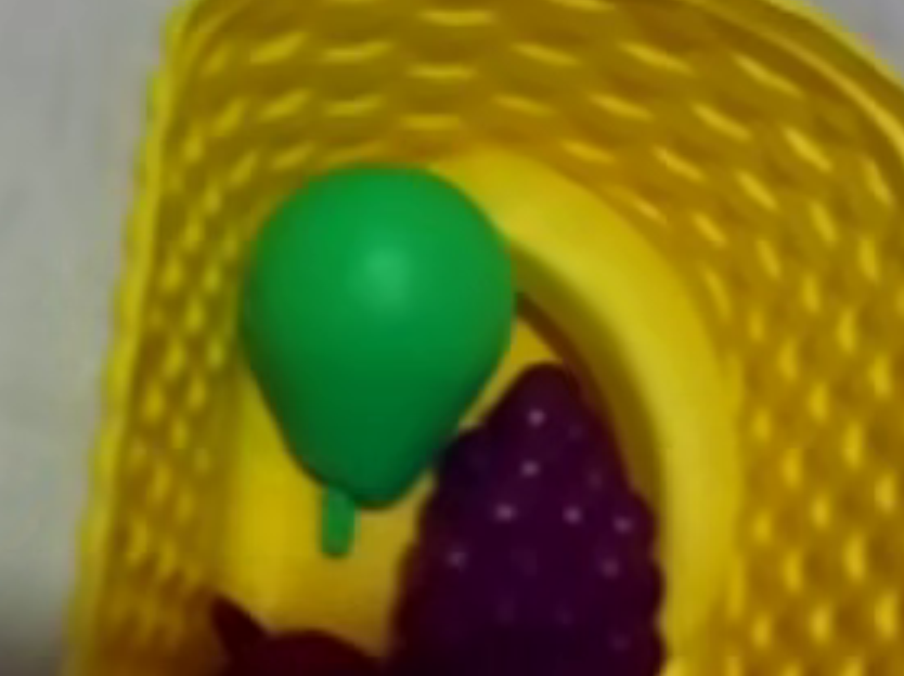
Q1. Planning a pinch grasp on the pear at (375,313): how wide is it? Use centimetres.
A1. 6 cm.

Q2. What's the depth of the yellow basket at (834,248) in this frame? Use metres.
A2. 0.29 m.

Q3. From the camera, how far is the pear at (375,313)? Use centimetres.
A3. 27 cm.

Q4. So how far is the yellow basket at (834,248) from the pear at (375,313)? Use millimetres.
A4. 118 mm.

